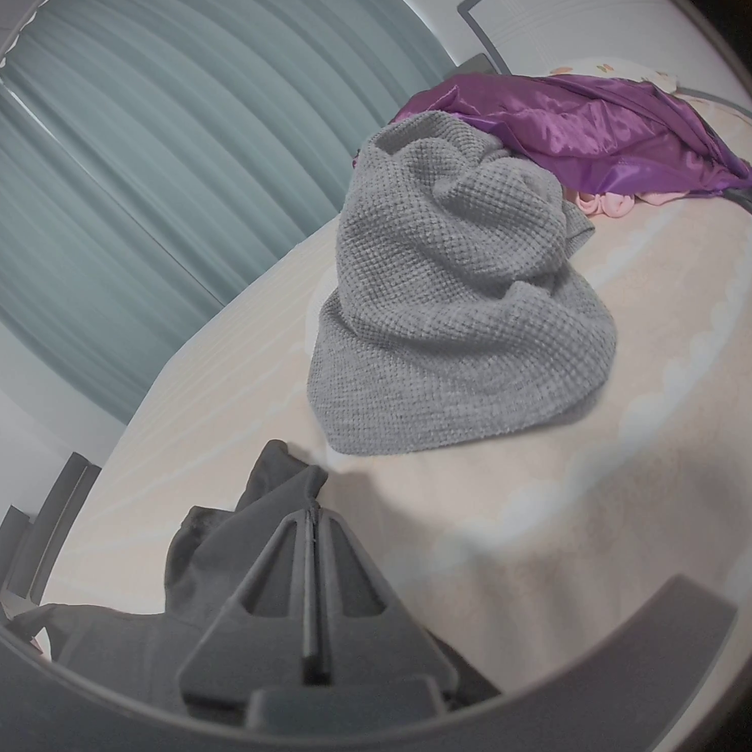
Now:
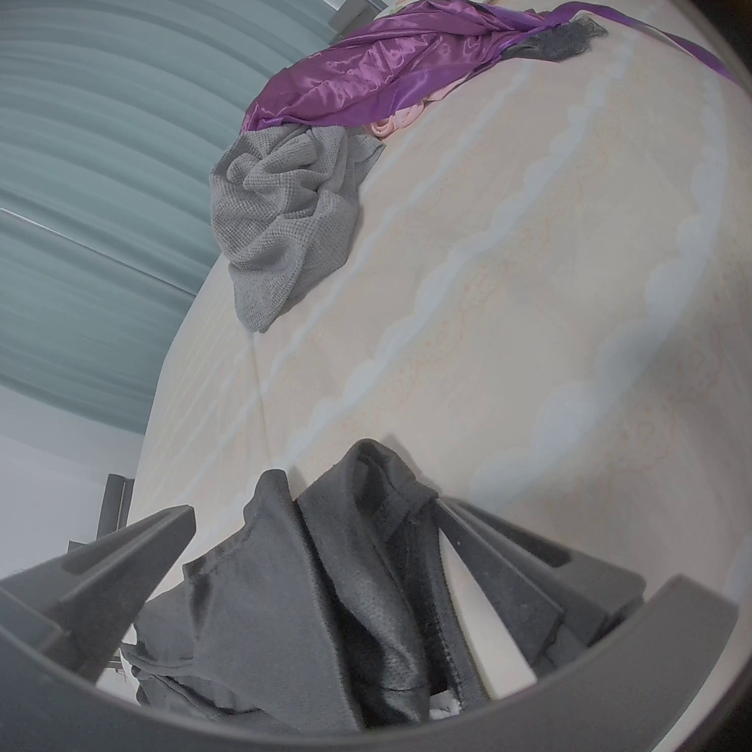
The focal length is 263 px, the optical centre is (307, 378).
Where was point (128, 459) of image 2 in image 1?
[101, 444]
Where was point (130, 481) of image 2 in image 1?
[94, 468]
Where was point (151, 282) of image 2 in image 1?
[183, 277]
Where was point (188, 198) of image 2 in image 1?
[249, 204]
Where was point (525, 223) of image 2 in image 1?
out of view
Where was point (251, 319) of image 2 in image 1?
[349, 432]
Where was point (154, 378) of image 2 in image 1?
[153, 373]
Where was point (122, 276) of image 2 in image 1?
[155, 260]
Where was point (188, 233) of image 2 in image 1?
[237, 240]
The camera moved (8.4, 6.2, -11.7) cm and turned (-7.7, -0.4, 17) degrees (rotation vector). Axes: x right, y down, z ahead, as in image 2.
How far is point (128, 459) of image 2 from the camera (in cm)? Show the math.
Same point in image 1: (101, 444)
Lens distortion: too large to triangulate
Estimated depth: about 212.8 cm
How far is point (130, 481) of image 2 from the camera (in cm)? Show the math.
Same point in image 1: (94, 468)
Lens distortion: too large to triangulate
Estimated depth: about 197.7 cm
